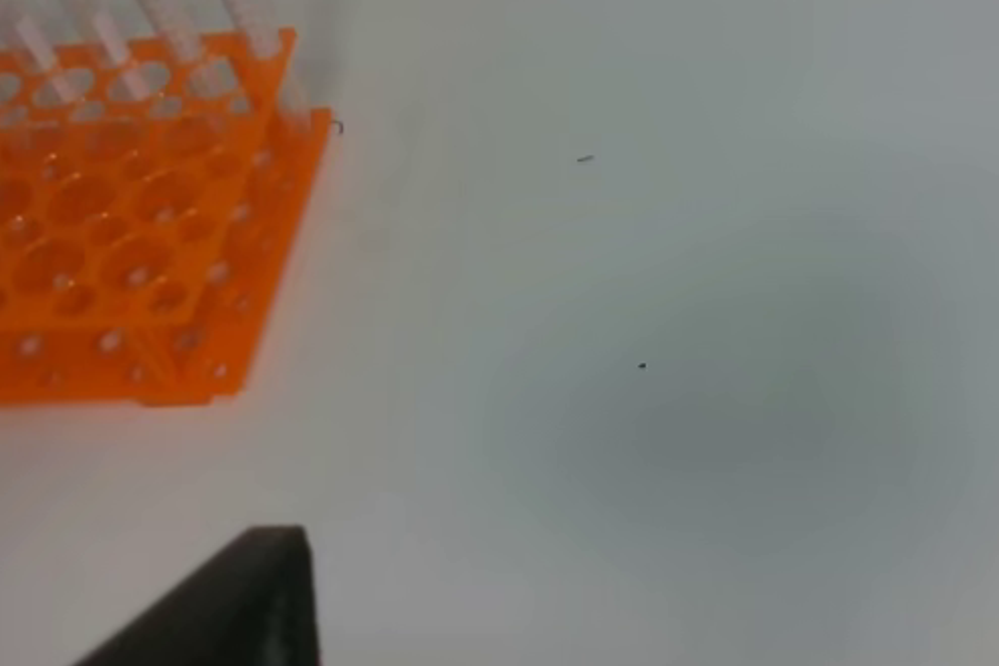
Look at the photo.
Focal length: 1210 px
The distance from the fingertips to the rack at (112, 253) is 0.407 metres.
